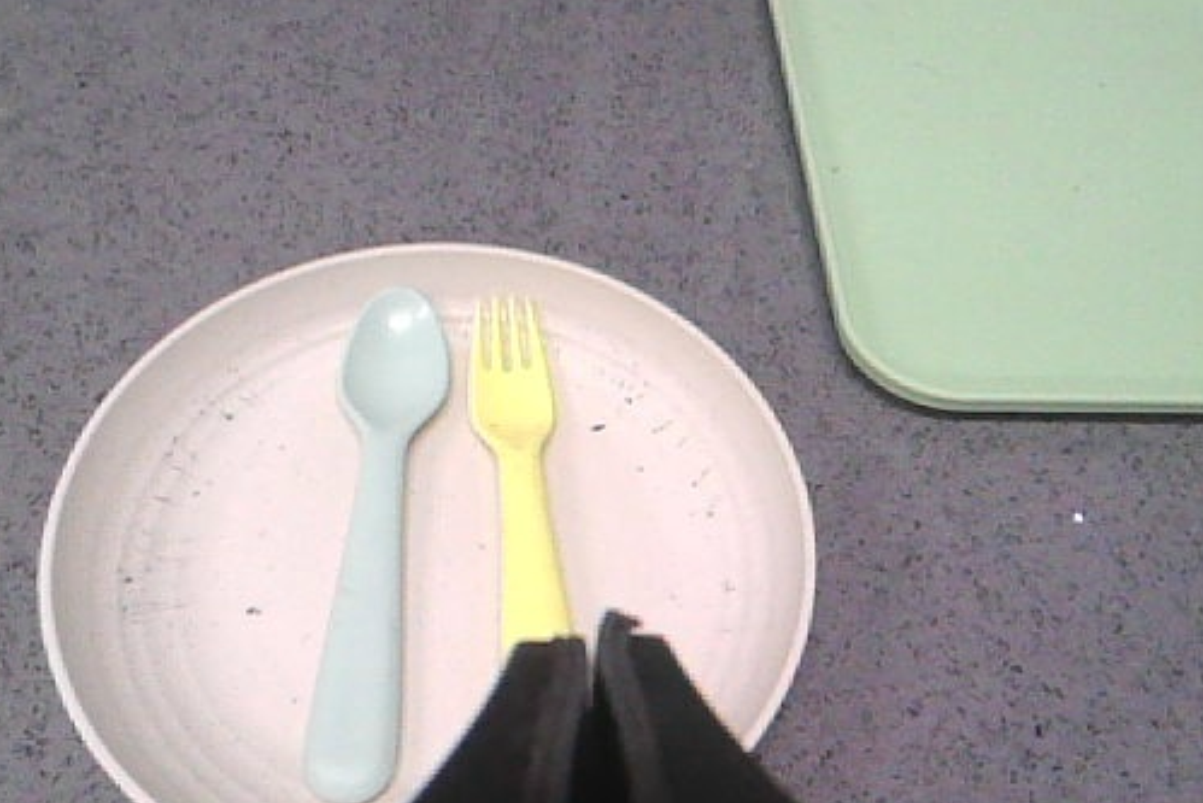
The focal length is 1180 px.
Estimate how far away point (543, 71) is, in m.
0.464
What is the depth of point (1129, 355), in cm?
39.4
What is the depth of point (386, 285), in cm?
37.2
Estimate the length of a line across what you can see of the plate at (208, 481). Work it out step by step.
Actual span ~ 19.7 cm
Opposite edges: (52, 662), (777, 422)
Span in pixels = sqrt((777 - 52)**2 + (662 - 422)**2) = 764 px
